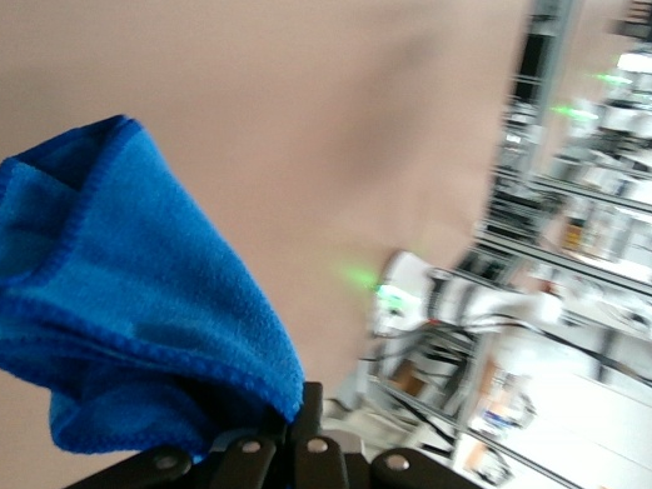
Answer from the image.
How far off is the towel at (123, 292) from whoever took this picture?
5.0 inches
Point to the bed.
not in frame
